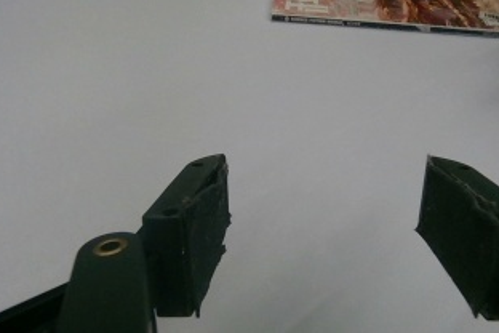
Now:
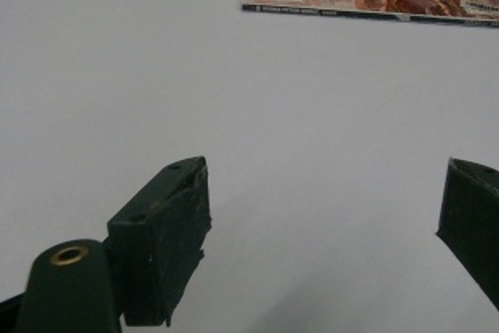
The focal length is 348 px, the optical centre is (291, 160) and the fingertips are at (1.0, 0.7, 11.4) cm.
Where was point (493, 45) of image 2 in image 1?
out of view
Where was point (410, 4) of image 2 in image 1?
[430, 15]
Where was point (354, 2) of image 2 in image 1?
[377, 13]
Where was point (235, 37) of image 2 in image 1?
[266, 46]
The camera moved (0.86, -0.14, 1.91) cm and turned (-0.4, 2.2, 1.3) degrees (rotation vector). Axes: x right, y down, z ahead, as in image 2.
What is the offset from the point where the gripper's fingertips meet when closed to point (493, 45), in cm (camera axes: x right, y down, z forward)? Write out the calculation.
Same point in image 1: out of view, so can't triangulate
Depth by eye ≈ 28.5 cm
Right of the camera ≈ 16.7 cm
Down from the camera ≈ -9.5 cm
From the fingertips = (right, down, depth) - fingertips = (16.7, -9.5, 28.5) - (1.0, 0.7, 11.4) = (15.7, -10.2, 17.1) cm
Would the fingertips close on that exact spot? no
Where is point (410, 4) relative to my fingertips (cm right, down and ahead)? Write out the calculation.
Same point in image 1: (430, 15)
Lens distortion: small
Without the rotation = (430, 15) rotated by (0.4, -2.2, -1.3) degrees = (412, 11)
Parallax in y = 11 - 4 = 7 px, too small to triangulate
Depth by eye ≈ 31.4 cm
Right of the camera = (x - centre x) * depth / focal length = (410 - 291) * 31.4 / 348 = 10.7 cm
Down from the camera = (y - centre y) * depth / focal length = (4 - 160) * 31.4 / 348 = -14.1 cm
From the fingertips = (right, down, depth) - fingertips = (10.7, -14.1, 31.4) - (1.0, 0.7, 11.4) = (9.7, -14.8, 20.0) cm
Would the fingertips close on that exact spot? no
